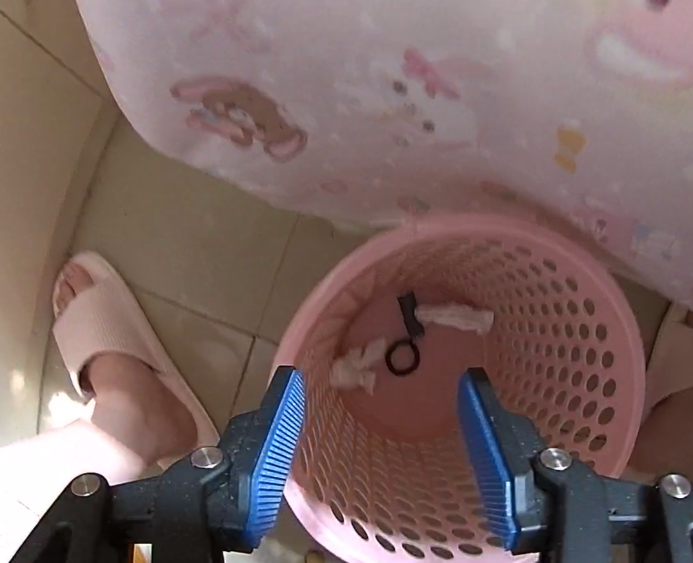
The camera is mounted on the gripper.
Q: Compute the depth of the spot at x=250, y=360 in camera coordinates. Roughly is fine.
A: about 44 centimetres
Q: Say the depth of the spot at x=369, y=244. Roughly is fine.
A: about 22 centimetres
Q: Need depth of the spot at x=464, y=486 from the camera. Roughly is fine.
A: about 33 centimetres
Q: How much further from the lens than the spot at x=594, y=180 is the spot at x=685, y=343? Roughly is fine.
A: about 27 centimetres
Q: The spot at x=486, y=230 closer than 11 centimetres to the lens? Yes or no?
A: no
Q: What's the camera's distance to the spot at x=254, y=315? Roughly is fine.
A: about 44 centimetres
